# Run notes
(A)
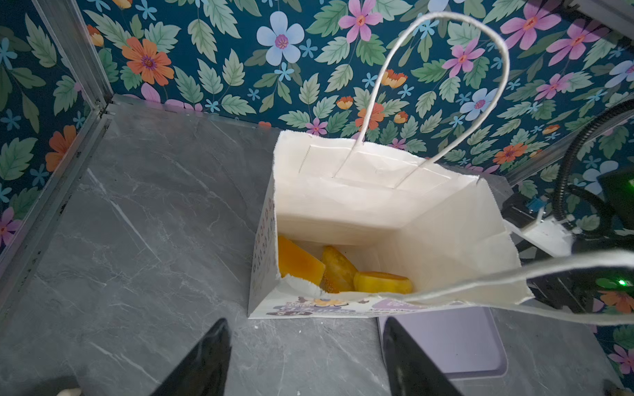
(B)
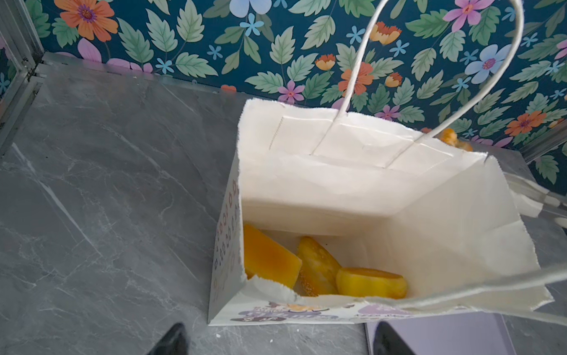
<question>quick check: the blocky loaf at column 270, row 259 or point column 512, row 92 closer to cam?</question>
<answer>The blocky loaf at column 270, row 259</answer>
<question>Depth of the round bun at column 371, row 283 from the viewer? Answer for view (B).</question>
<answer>About 312 millimetres</answer>
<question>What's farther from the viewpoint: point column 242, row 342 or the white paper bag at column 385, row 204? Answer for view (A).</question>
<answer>Point column 242, row 342</answer>
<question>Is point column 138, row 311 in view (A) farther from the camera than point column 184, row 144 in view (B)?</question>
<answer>No</answer>
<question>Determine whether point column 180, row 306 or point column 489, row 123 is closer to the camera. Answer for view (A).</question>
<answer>Point column 180, row 306</answer>
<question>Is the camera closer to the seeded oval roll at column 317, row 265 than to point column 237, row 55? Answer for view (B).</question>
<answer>Yes</answer>
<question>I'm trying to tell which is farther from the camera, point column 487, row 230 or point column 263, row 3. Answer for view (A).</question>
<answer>Point column 263, row 3</answer>
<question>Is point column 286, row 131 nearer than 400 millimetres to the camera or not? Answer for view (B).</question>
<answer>Yes</answer>
